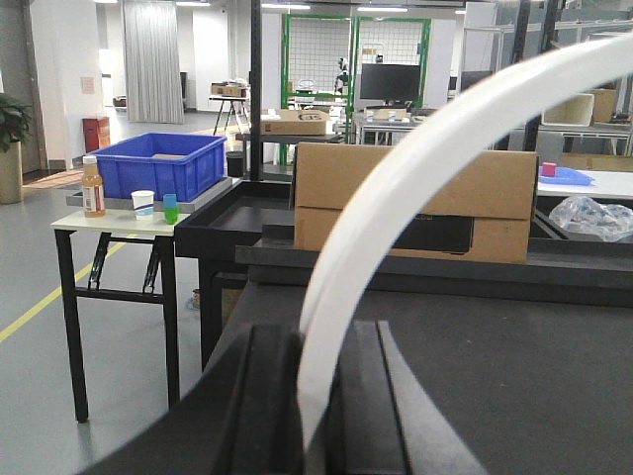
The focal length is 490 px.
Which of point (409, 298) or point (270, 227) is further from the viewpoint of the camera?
point (270, 227)

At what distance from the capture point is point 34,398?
1.753 metres

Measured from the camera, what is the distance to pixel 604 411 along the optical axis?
67.3 cm

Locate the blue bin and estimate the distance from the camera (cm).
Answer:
(163,163), 156.0 cm

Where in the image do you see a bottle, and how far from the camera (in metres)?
(93, 188), 1.509 metres

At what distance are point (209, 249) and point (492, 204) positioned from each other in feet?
2.658

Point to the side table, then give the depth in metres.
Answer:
(119, 220), 1.510 metres

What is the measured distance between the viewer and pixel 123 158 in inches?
61.65

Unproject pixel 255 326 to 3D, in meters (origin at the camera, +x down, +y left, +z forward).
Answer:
(0.023, 0.010, 0.102)

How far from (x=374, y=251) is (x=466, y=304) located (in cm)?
94.6

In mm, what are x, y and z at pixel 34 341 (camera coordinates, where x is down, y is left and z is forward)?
(534, 1149, 2094)

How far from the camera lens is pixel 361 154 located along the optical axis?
37.76 inches

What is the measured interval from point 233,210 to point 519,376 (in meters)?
1.242

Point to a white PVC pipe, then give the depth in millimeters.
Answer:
[416,167], 81 millimeters

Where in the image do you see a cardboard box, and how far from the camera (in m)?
(457,190), 0.959 m

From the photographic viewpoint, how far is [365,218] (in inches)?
3.24

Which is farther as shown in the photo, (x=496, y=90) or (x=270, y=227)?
(x=270, y=227)

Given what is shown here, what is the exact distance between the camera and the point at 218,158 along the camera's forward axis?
1.858 m

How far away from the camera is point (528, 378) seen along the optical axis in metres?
0.739

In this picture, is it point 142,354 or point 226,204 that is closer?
point 226,204

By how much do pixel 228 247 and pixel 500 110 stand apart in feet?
4.502

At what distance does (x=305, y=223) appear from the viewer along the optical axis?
100.0 centimetres
